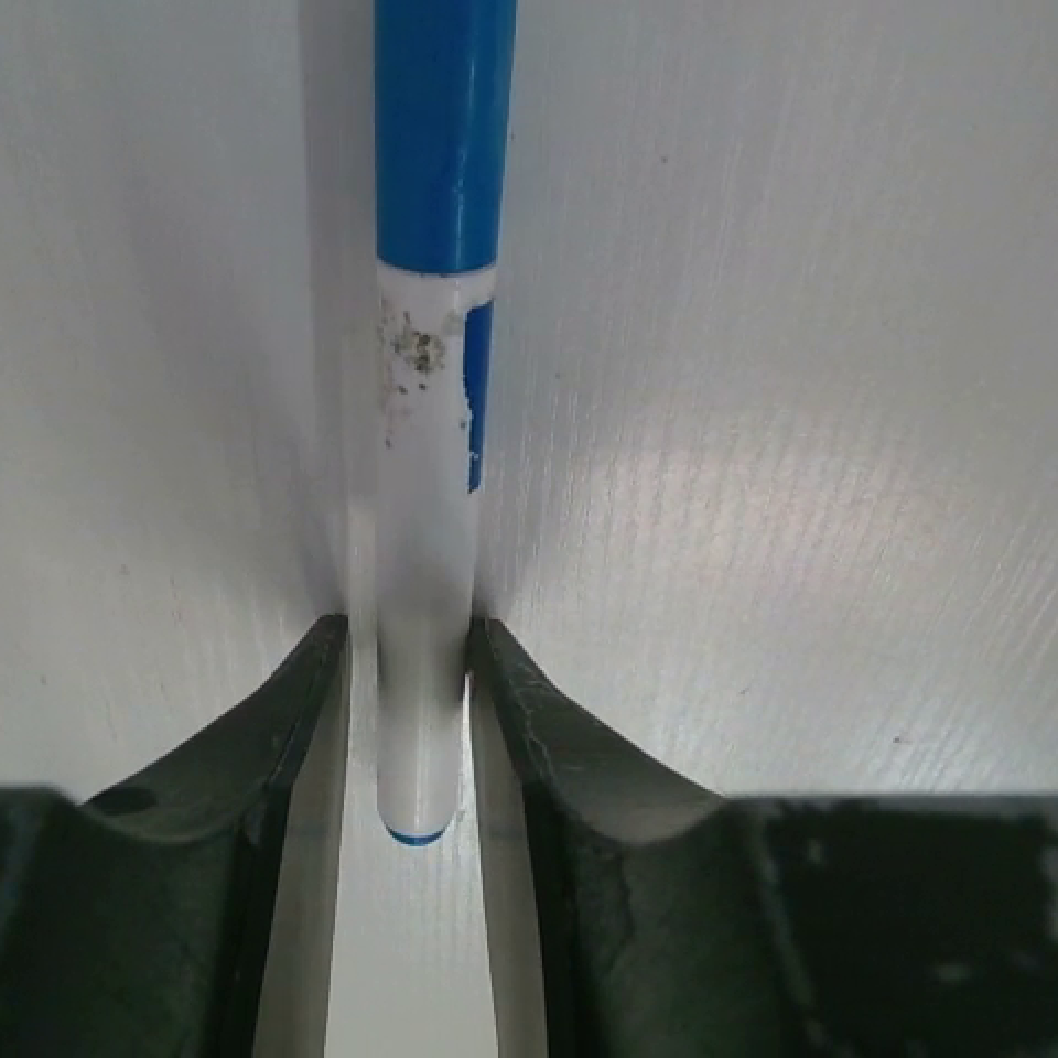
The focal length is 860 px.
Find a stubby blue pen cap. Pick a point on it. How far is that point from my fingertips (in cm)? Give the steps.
Where the fingertips would meet: pixel (403, 637), depth: about 14.9 cm
Stubby blue pen cap: pixel (441, 49), depth: about 8.9 cm
Ahead = object depth - fingertip depth = 8.9 - 14.9 = -6.0 cm
Right of the fingertips: about 0.5 cm
Down from the fingertips: about -6.9 cm
Total distance = sqrt(ahead^2 + right^2 + down^2) = sqrt((-6.0)^2 + 0.5^2 + (-6.9)^2) = 9.2 cm
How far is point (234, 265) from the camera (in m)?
0.114
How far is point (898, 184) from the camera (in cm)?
10.4
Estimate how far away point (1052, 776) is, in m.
0.165
